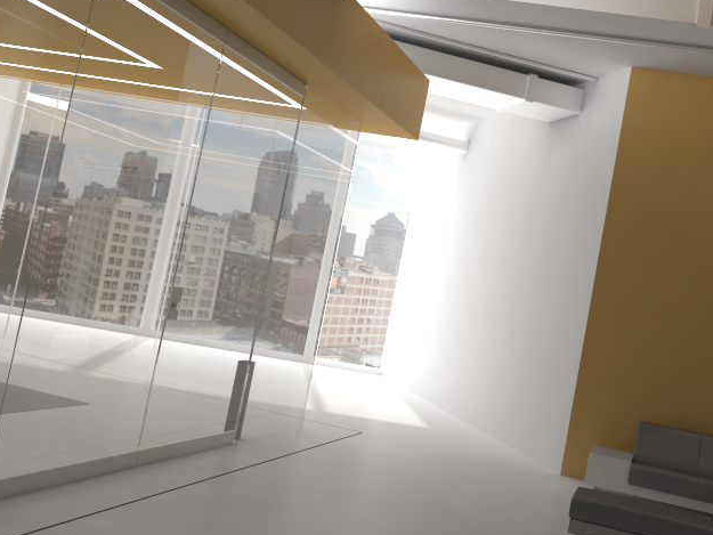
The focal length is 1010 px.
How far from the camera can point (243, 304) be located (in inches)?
348

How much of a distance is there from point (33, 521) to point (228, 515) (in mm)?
1315

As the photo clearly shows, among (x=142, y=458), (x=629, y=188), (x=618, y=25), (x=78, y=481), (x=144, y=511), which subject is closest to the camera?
(x=144, y=511)

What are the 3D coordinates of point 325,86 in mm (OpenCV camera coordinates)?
(-278, -1640, 9099)

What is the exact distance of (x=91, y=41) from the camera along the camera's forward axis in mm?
6029

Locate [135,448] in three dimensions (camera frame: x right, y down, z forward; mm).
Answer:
(-1586, 1298, 7510)

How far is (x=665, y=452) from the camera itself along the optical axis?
10071 millimetres

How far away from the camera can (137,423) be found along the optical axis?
7.47m

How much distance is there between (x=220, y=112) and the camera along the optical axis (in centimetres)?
775

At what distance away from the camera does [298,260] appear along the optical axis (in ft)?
32.3

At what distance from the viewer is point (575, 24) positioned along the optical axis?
9.75 meters

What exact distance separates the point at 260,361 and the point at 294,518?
8.94 feet

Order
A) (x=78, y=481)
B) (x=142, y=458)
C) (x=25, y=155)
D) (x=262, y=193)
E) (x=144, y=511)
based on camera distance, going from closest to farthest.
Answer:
(x=25, y=155) < (x=144, y=511) < (x=78, y=481) < (x=142, y=458) < (x=262, y=193)

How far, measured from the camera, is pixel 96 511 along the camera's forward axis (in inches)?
243

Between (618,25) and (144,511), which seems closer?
(144,511)

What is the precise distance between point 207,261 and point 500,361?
19.8 feet

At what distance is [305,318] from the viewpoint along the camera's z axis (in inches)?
406

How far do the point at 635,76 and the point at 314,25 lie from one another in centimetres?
455

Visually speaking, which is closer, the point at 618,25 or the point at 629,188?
the point at 618,25

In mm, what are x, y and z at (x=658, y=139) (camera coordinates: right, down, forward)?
(3278, -1382, 10731)

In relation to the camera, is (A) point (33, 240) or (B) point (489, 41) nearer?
(A) point (33, 240)

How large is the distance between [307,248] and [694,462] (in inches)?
172

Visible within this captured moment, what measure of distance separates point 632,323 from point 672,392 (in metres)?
0.82
